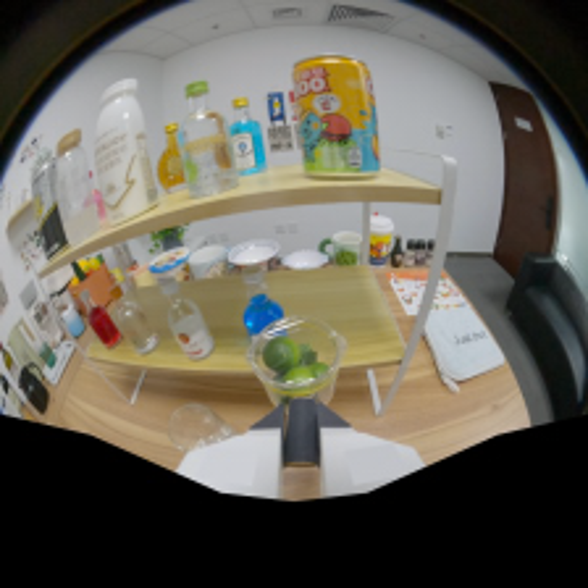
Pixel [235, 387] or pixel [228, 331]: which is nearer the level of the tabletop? Pixel [235, 387] is lower.
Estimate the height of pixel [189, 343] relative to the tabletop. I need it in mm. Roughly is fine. It's 191 millimeters up.
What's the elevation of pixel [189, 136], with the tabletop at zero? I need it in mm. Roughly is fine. Its height is 377 millimeters.
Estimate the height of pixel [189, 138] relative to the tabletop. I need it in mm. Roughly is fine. It's 375 millimeters up.
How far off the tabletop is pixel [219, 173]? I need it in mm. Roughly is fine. It's 344 millimeters up.
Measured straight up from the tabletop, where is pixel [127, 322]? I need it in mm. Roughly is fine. It's 215 millimeters up.
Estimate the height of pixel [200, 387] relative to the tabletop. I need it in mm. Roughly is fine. Its height is 0 millimeters.
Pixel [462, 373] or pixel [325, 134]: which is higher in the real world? It's pixel [325, 134].
